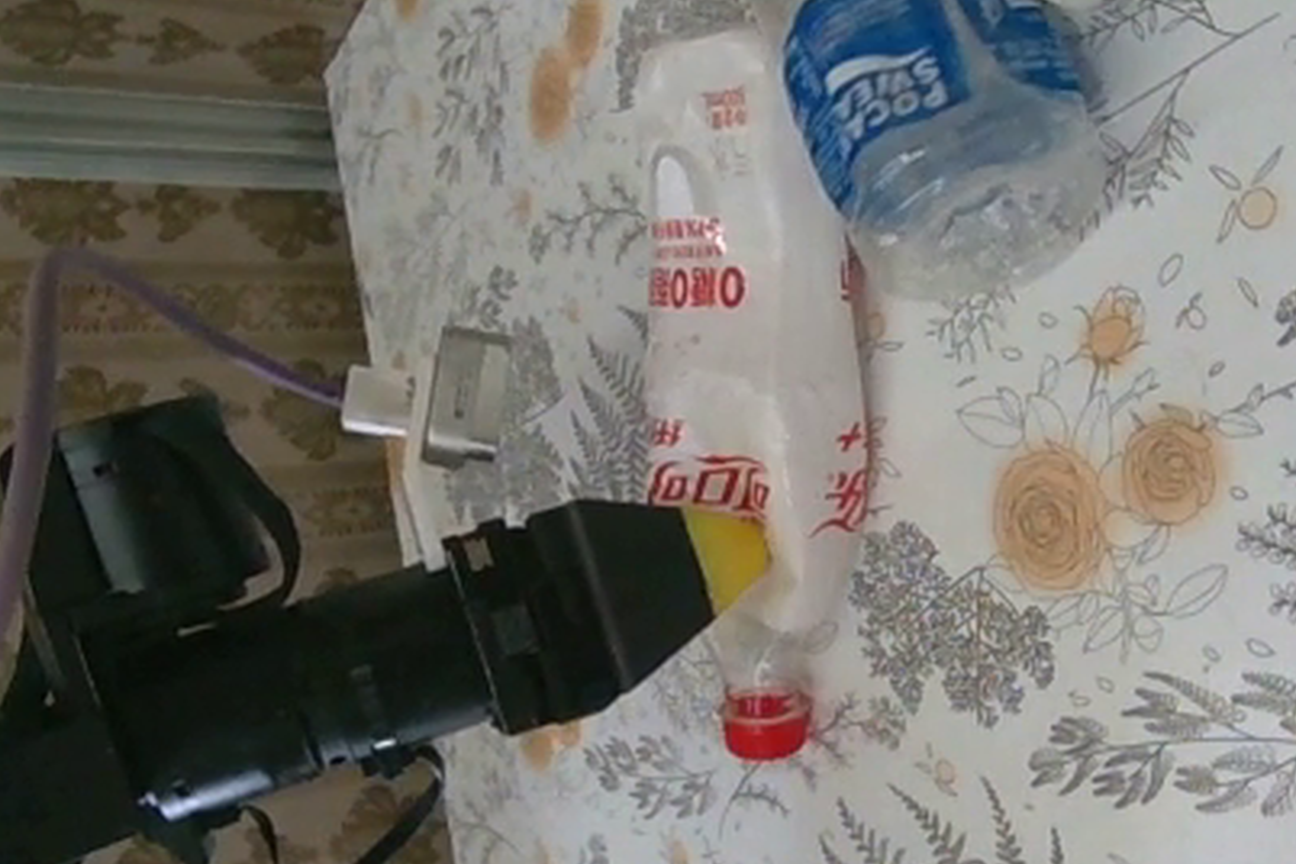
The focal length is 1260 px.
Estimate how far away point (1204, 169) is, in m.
0.30
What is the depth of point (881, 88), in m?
0.30
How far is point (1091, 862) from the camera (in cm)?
34.6
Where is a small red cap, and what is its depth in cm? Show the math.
Pixel: (762, 717)
Edges: (723, 725), (807, 725)
Size in the image = 807 - 723 = 84 px
Real size ~ 2.9 cm
Depth = focal length * real size / size in the image = 1260 * 2.9 / 84 = 43.5 cm
